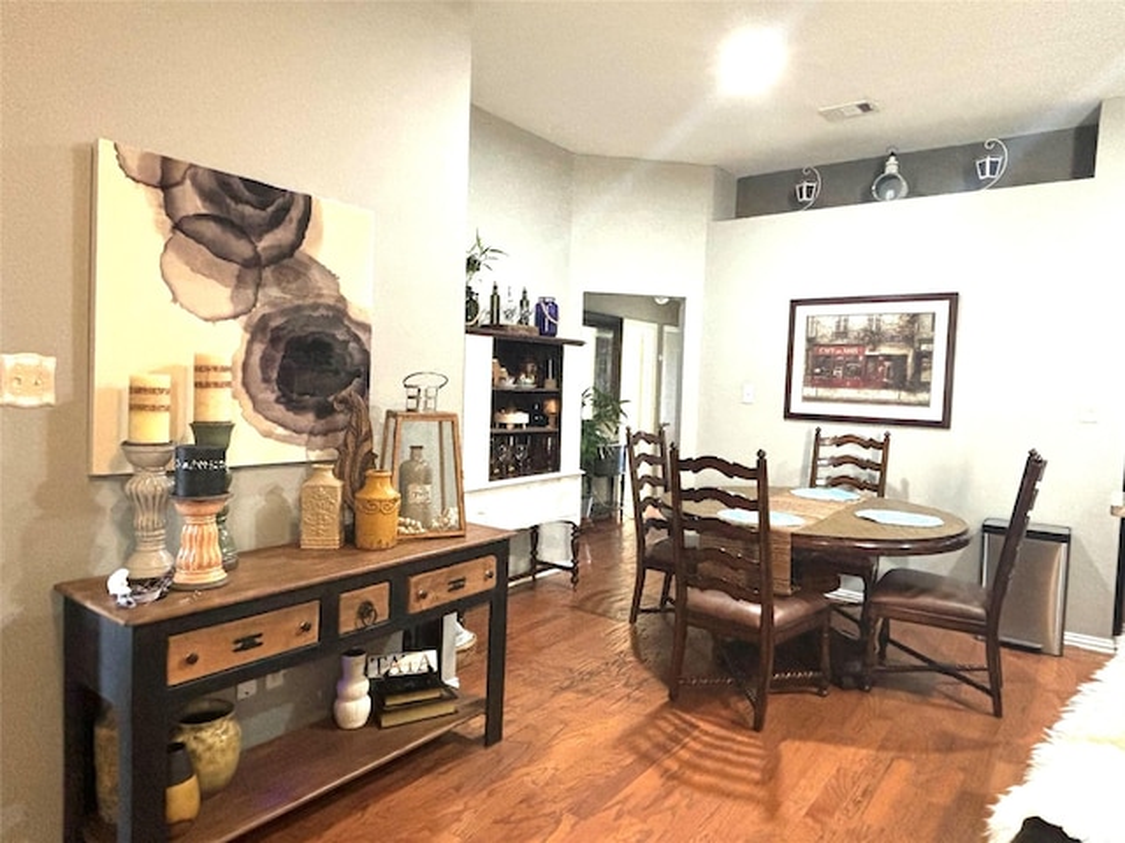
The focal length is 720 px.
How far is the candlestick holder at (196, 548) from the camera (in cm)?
181.6
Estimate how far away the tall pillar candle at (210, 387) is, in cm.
198.6
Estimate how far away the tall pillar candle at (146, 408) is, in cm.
182.7
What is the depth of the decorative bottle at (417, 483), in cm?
252.9
